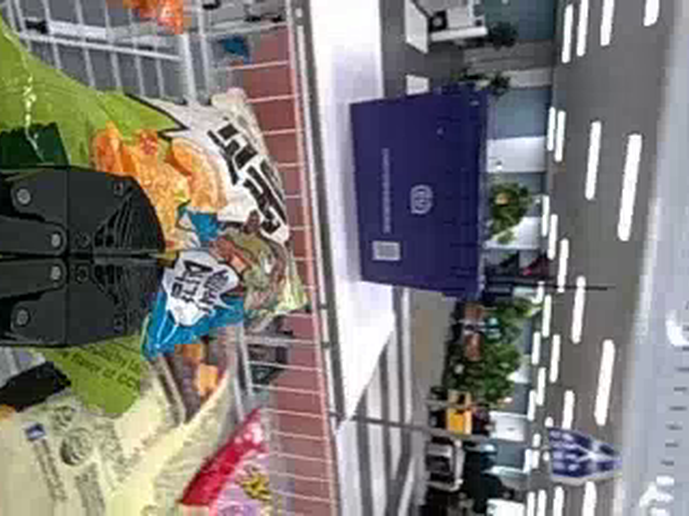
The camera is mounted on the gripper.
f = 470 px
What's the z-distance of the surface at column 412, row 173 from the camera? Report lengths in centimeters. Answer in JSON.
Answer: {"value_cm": 120.1}
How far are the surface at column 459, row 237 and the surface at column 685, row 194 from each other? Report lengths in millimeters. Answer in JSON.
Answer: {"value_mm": 902}
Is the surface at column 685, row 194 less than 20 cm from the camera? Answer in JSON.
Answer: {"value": false}
